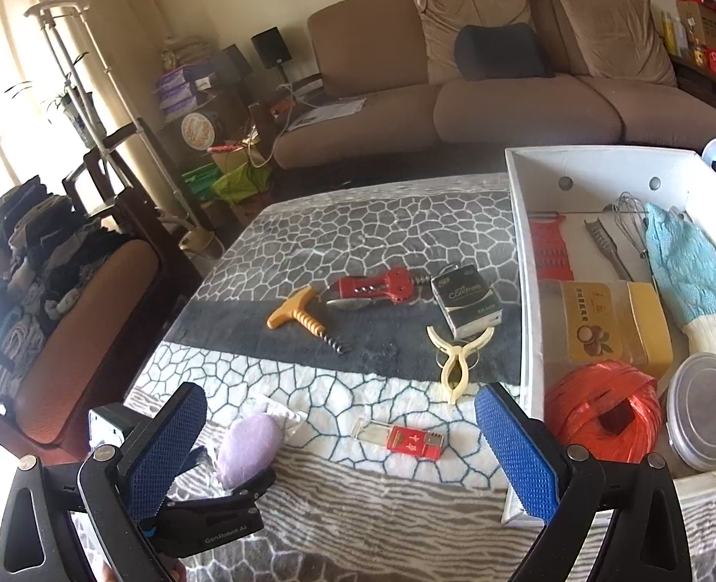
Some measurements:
Give the 3D distance separating the surface at (454, 311) and the surface at (373, 145). Answer: About 837 mm.
Find the distance between the surface at (217, 373) and the camera. Answer: About 377 mm.
Of the surface at (448, 205) and the surface at (454, 311), which lies nearer to the camera? Answer: The surface at (454, 311).
